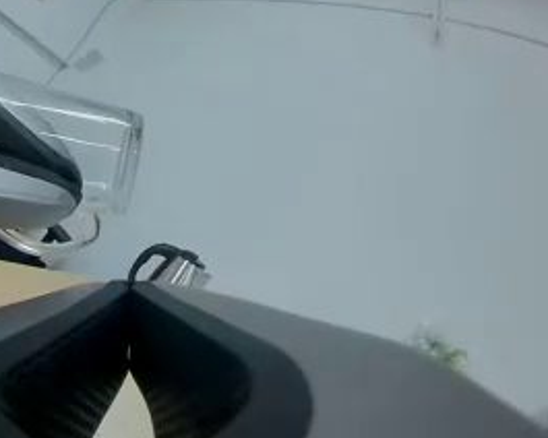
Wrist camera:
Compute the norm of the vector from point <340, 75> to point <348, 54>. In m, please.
Estimated: 0.098 m.

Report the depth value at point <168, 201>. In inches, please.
I'd say 47.6 in.

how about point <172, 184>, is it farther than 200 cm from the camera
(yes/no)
no

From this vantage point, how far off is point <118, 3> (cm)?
142.2 cm from the camera.

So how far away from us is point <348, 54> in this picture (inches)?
46.3 in or so.

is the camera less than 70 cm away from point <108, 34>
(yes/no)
no

